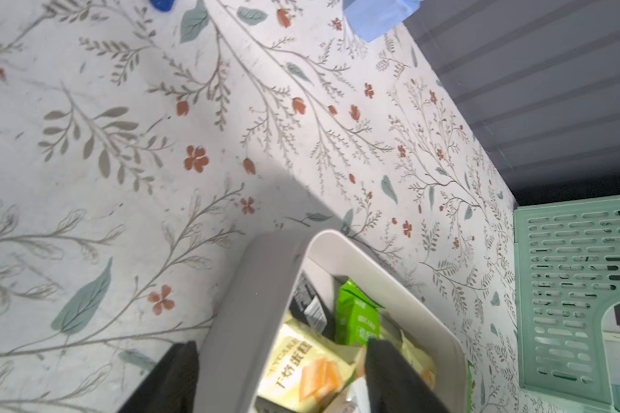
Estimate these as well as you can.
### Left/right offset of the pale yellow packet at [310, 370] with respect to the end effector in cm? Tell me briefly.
Something like 1.9 cm right.

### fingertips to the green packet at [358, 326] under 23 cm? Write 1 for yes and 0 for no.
1

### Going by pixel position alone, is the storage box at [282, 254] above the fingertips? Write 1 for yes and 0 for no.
1.

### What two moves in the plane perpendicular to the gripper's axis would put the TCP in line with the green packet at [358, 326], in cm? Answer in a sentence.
Move 6.0 cm right and 10.1 cm down.

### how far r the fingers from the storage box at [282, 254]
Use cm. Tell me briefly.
Around 7.9 cm to the storage box at [282, 254].

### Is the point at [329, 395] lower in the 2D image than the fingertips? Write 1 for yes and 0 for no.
1.

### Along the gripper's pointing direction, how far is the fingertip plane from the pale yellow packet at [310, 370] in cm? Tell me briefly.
5.1 cm more.

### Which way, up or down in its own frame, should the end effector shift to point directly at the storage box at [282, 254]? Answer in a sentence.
You'd move down.

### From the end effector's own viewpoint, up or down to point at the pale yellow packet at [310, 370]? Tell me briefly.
Down in the wrist-cam view.

